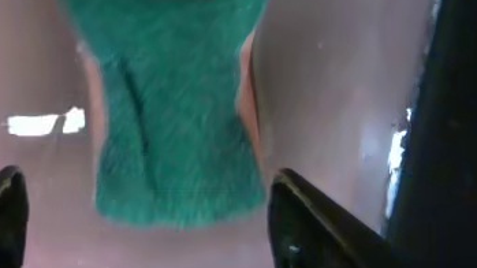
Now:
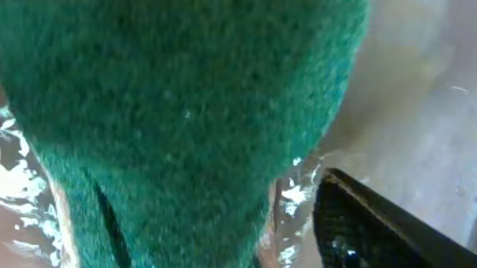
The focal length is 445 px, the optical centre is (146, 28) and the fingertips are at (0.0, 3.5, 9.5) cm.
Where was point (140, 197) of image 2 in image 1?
[149, 56]
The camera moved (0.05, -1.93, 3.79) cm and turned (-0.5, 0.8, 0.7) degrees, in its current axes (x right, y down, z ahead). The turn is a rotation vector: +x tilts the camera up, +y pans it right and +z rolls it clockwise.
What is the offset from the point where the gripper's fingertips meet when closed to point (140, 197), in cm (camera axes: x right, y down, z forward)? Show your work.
Match in image 1: (149, 56)
Lens distortion: small
Corrected for the turn = (149, 56) rotated by (0.5, -0.8, -0.7) degrees = (143, 52)
Parallax in y = 52 − 197 = -145 px
Pixels from centre = 52 − 28 = 24 px
Depth = (focal length × move down − pixels from centre × move ahead) / parallax = (445 × (-1.93) − 24 × 3.79) / (-145) = (-858.85 − 90.96) / (-145) = -949.81 / (-145) = 6.6 cm
Right of the camera = (x − centre x) × depth / focal length = (140 − 146) × 6.6 / 445 = -0.1 cm
Down from the camera = (y − centre y) × depth / focal length = (197 − 28) × 6.6 / 445 = 2.5 cm
From the fingertips = (right, down, depth) − fingertips = (-0.1, 2.5, 6.6) − (0.0, 3.5, 9.5) = (-0.1, -1.0, -2.9) cm
Between the fingers? no
